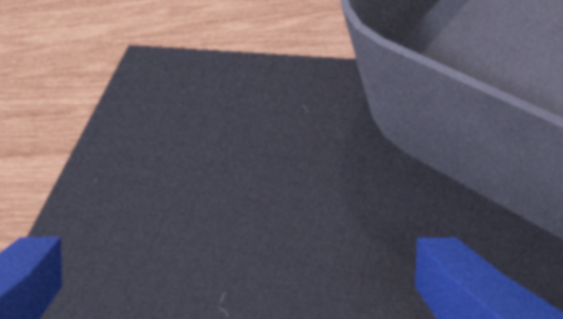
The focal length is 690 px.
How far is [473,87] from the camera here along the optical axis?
23.9 cm

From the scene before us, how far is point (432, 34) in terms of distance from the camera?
1.158ft

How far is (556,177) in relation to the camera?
0.814 ft

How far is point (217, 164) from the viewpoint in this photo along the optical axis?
349 millimetres

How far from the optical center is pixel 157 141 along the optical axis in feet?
1.208

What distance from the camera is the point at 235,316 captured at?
0.992 ft

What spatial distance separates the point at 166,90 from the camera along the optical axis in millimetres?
387

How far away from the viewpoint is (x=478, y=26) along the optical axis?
348mm
